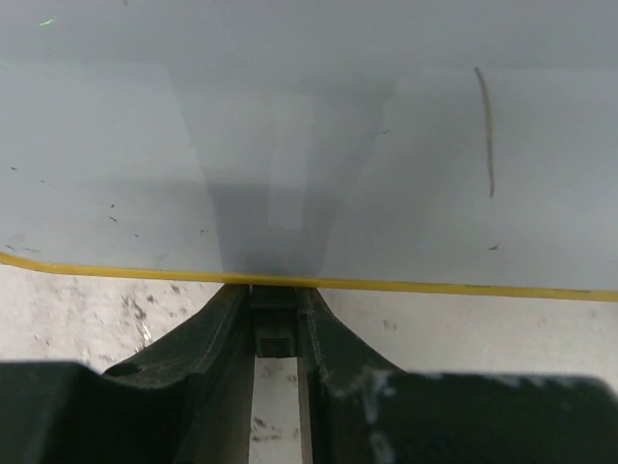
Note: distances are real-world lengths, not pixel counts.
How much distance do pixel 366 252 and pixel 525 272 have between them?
0.143ft

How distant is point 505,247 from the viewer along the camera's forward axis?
10.3cm

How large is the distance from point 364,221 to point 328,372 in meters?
0.035

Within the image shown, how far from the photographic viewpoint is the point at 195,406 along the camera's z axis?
54mm

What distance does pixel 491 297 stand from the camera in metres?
0.153

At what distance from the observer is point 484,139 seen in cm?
6.7

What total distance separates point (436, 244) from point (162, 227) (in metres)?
0.064

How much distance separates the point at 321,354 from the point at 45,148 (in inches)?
2.42

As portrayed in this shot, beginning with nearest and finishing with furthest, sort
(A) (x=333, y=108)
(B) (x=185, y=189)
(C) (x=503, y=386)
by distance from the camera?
(C) (x=503, y=386)
(A) (x=333, y=108)
(B) (x=185, y=189)

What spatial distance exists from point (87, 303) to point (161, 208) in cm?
8.0

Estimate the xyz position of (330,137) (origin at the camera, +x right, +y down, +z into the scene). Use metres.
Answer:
(0.003, -0.015, 0.068)

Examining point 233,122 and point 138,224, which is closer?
point 233,122

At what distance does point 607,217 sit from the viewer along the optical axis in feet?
0.292

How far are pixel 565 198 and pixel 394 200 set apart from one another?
31 mm

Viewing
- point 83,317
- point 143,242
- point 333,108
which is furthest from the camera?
point 83,317

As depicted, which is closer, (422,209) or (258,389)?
(422,209)

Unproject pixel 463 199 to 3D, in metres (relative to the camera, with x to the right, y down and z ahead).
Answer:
(0.029, -0.006, 0.084)

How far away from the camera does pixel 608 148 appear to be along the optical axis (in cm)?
6.8

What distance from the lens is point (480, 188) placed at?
8.0 cm

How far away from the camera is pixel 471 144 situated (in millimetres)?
69

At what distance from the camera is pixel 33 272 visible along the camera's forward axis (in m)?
0.149

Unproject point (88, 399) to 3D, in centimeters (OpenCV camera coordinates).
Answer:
(-1.7, 1.3, 3.4)

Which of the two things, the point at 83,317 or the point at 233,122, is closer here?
the point at 233,122
